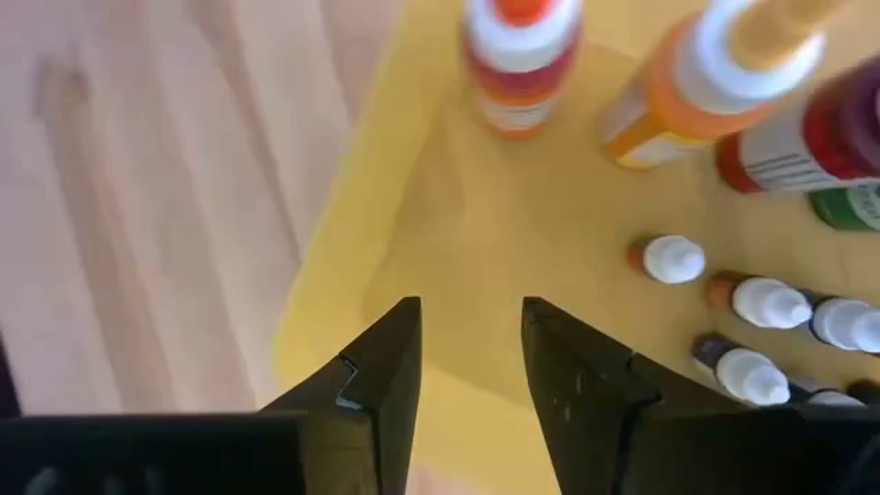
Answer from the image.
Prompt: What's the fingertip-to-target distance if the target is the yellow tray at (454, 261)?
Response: 0.10 meters

